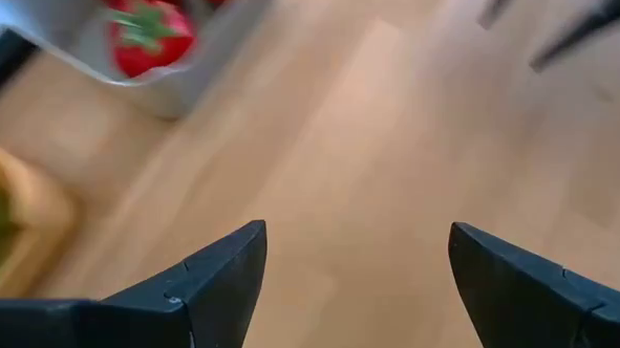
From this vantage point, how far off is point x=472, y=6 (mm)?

354 millimeters

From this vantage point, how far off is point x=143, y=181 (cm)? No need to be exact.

31 centimeters

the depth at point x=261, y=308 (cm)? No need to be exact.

29 centimeters

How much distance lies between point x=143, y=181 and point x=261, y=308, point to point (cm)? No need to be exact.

15 centimeters

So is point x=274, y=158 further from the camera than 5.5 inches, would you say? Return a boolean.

true

